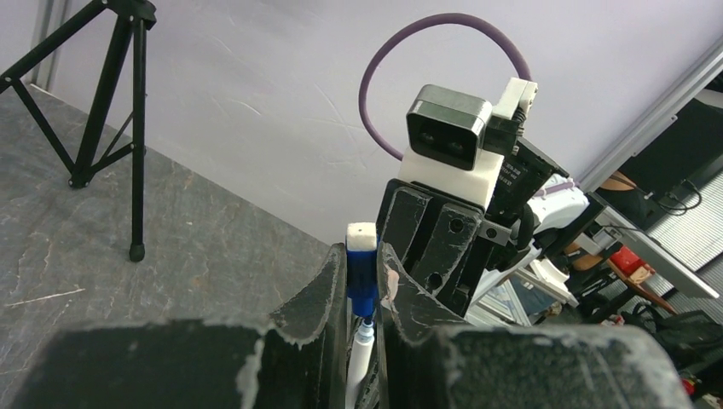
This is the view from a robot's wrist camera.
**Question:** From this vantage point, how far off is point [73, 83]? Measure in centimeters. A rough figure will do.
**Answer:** around 70 centimeters

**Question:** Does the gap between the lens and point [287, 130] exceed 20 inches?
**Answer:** yes

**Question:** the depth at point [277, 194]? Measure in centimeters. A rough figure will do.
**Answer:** around 79 centimeters

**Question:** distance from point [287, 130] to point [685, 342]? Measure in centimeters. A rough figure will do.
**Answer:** around 387 centimeters

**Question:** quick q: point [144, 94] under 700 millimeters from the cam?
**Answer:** yes

